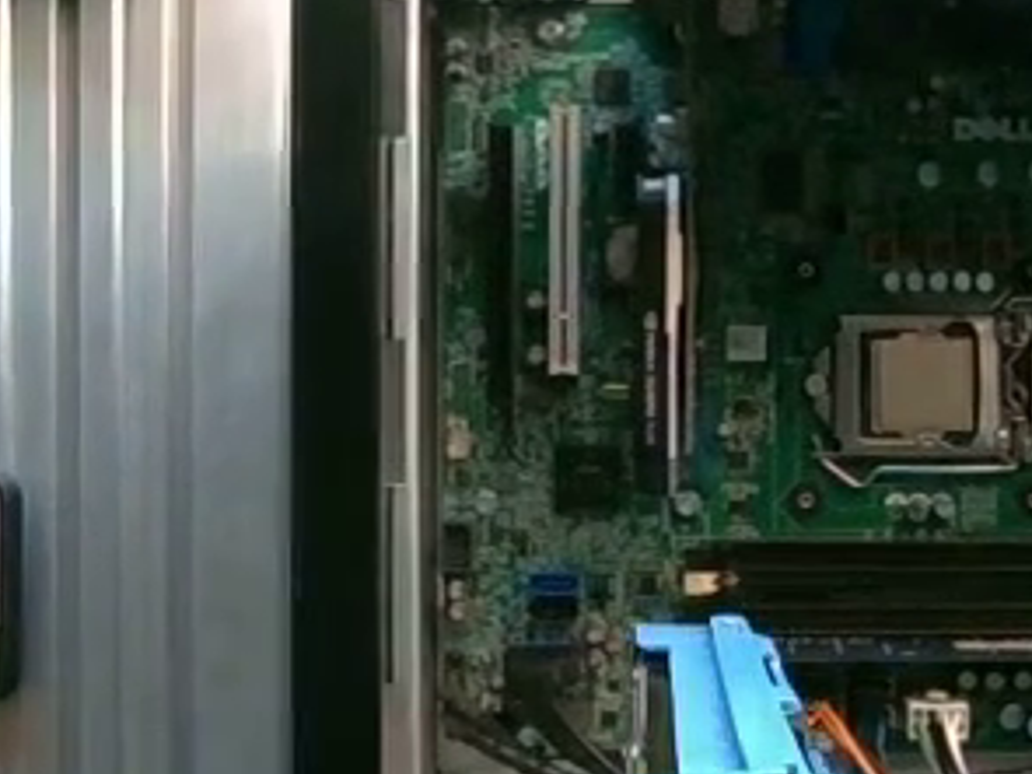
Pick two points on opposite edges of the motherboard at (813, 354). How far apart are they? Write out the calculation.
Physical span ≈ 19.8 cm
Edge pixels: (810, 55), (818, 672)
Span in pixels = √((818 − 810)² + (672 − 55)²) = 617 px
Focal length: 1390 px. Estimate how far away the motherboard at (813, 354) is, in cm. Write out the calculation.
Distance from the camera = focal length × physical span ÷ span in pixels = 1390 × 19.8 ÷ 617 = 44.6 cm
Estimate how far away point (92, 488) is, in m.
0.474
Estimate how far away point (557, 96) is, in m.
0.455
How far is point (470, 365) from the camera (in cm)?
45.6
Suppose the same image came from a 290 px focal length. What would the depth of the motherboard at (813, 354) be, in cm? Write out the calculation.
Distance from the camera = focal length × physical span ÷ span in pixels = 290 × 19.8 ÷ 617 = 9.3 cm
